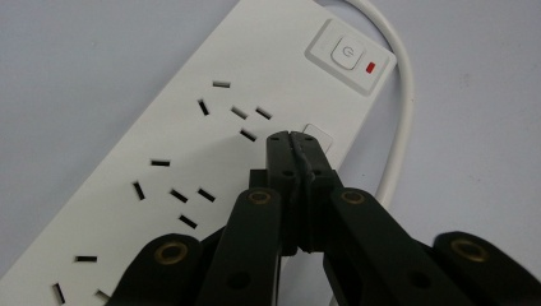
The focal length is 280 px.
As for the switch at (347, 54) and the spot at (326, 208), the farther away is the switch at (347, 54).
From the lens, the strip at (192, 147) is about 12cm away.
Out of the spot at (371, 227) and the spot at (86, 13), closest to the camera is the spot at (371, 227).
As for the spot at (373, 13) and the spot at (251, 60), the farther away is the spot at (373, 13).
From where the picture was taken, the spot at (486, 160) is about 17cm away.
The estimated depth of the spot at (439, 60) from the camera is 18cm.
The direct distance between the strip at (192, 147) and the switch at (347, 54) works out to 9cm.
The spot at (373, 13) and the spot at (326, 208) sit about 15cm from each other.
